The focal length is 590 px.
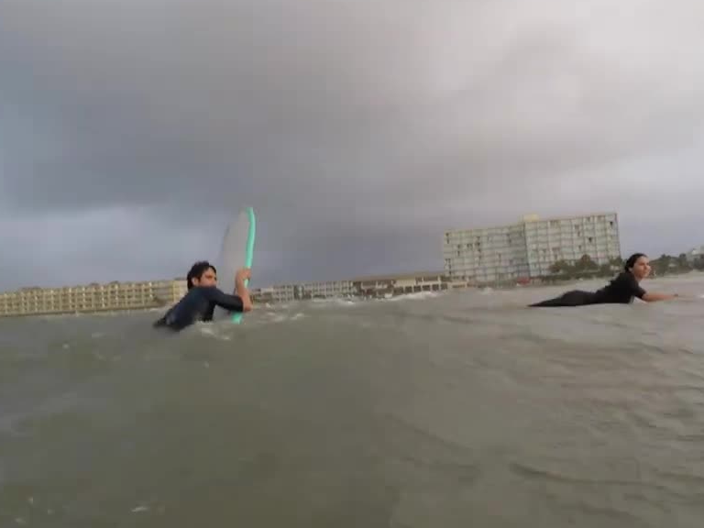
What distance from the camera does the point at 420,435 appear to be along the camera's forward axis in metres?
3.21

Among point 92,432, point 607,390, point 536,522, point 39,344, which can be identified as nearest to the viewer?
point 536,522

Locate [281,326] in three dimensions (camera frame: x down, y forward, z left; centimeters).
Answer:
(92, 840, 103)

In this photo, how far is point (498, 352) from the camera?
18.4 ft

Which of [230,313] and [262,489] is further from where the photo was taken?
[230,313]

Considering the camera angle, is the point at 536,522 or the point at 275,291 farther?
the point at 275,291

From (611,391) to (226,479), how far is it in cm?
268

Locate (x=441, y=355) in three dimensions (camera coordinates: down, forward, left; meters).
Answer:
(0.88, 5.65, -0.84)

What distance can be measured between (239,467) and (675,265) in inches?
2544

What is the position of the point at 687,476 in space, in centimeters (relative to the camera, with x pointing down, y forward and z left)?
(89, 255, -139)

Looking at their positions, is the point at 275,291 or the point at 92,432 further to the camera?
the point at 275,291

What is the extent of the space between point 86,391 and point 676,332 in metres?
5.83

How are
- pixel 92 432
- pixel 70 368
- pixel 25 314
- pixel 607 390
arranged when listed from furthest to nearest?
pixel 25 314 > pixel 70 368 > pixel 607 390 > pixel 92 432

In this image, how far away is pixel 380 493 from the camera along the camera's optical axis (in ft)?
7.95

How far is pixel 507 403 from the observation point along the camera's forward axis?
3.82 m

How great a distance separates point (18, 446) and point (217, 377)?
180 cm

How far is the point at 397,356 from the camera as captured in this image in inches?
223

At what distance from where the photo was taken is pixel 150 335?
795cm

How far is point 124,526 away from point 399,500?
1083 mm

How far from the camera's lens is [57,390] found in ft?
15.6

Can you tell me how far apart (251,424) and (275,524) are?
136 centimetres

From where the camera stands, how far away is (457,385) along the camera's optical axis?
4.38 metres

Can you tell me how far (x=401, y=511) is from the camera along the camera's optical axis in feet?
7.36
